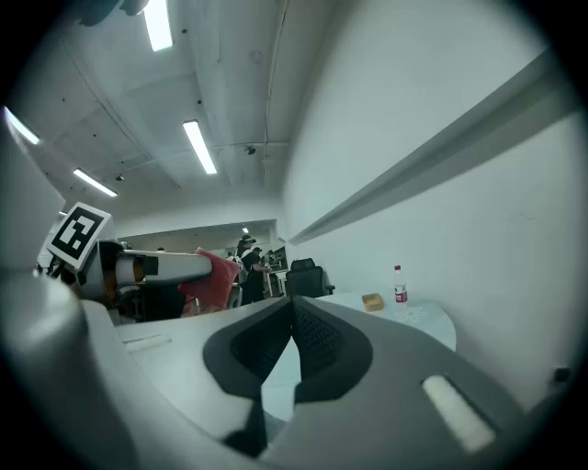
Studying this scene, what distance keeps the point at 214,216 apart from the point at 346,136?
3.365 metres

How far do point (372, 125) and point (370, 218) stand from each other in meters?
0.690

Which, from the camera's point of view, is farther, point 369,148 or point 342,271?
point 342,271

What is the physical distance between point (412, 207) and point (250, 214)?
10.849ft

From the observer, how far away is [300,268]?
1961 mm

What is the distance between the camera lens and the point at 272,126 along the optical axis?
186.3 cm

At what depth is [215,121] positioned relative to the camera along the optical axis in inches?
63.29

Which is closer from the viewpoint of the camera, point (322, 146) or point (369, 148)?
point (369, 148)

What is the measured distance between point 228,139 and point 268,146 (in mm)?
731

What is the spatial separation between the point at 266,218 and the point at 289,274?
1.939 meters

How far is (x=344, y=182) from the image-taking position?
3.497ft

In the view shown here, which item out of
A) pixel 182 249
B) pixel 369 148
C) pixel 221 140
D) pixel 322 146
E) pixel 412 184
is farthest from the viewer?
pixel 182 249

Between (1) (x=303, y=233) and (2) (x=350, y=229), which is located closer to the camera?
(2) (x=350, y=229)

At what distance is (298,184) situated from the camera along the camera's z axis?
7.011 feet

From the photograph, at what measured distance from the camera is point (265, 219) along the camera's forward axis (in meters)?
3.492

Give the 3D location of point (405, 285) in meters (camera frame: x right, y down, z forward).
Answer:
(0.596, 0.289, 0.604)

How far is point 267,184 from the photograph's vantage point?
3517 millimetres

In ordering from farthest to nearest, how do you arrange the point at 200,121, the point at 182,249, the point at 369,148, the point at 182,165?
the point at 182,249
the point at 182,165
the point at 200,121
the point at 369,148

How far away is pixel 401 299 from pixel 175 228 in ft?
14.292

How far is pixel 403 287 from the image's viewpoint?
0.597m

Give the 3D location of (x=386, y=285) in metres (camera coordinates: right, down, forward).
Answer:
(0.708, 0.408, 0.924)

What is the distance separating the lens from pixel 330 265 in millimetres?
1788

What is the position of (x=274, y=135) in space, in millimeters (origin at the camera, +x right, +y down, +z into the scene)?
(-349, -1642, 2050)
